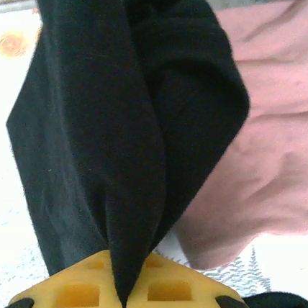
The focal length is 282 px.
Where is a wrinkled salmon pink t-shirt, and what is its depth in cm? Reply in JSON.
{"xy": [291, 129], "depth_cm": 23.7}
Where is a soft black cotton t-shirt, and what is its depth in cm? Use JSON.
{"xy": [97, 129], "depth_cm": 9.4}
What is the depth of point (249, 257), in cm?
27.6
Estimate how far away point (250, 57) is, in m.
0.246
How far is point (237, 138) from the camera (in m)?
0.236
